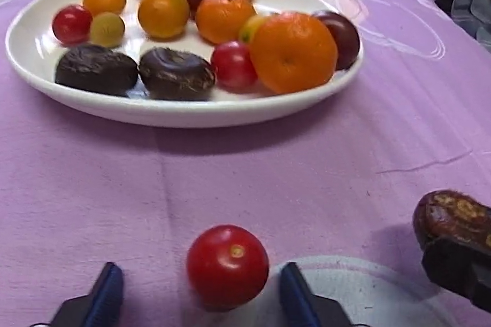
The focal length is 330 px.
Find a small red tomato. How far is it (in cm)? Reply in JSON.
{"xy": [226, 262], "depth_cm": 10.6}
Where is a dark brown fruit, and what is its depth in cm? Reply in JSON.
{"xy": [90, 67], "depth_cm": 15.0}
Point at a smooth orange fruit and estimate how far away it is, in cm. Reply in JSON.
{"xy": [291, 49], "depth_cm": 14.4}
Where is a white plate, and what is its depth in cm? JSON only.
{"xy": [33, 49], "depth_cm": 19.2}
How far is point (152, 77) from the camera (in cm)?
16.0
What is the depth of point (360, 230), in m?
0.146
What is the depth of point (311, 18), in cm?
14.6
